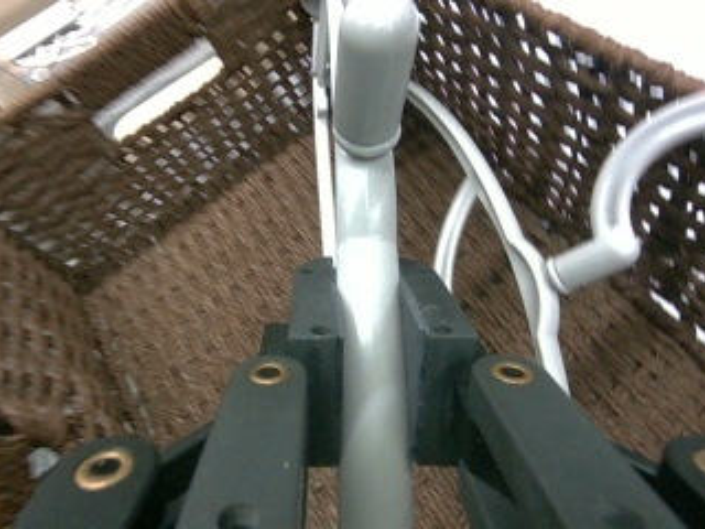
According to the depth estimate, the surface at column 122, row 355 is 0.279 metres from the camera.
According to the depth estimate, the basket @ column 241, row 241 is 0.302 metres from the camera.
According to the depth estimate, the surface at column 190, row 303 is 0.287 metres from the camera.
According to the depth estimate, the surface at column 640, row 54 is 0.162 metres from the camera.
